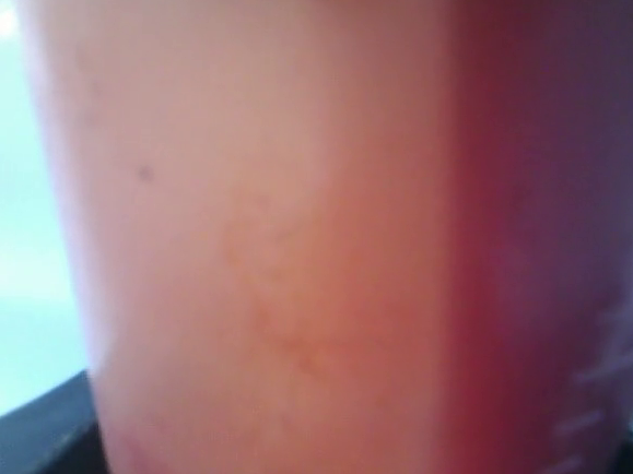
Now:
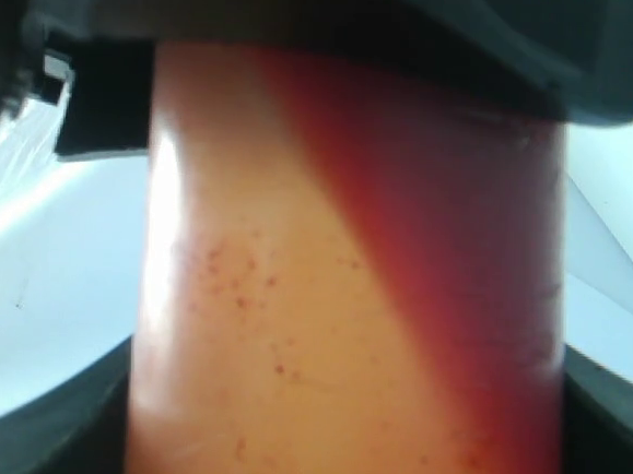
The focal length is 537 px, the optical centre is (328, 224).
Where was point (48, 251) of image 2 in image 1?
out of view
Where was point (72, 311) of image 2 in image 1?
out of view
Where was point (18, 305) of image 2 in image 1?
out of view
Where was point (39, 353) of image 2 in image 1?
out of view
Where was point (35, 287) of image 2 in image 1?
out of view
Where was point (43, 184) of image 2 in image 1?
out of view
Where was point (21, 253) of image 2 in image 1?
out of view
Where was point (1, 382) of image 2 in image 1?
out of view
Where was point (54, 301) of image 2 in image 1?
out of view
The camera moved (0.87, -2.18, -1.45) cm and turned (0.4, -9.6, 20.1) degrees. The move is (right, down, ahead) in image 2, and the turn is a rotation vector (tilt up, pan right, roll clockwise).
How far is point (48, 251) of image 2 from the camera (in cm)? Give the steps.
In image 1: out of view, so can't triangulate
Depth by eye ~ 47.6 cm
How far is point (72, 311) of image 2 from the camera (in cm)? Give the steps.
In image 1: out of view, so can't triangulate
Depth by eye ~ 47.3 cm
